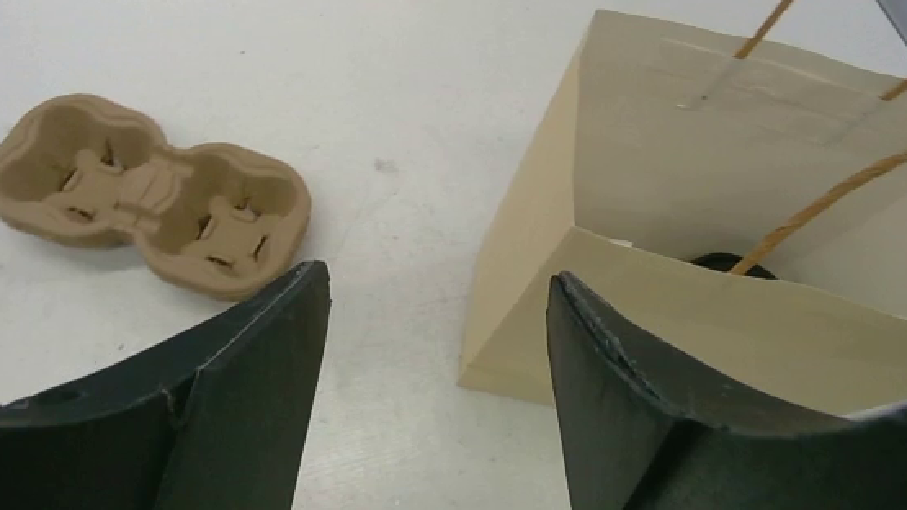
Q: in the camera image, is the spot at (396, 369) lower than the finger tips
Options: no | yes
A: yes
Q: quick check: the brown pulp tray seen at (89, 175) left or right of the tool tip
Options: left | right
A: left
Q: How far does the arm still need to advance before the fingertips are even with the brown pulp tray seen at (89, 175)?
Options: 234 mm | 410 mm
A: 234 mm
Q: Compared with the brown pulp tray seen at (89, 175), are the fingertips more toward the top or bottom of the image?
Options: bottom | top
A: bottom
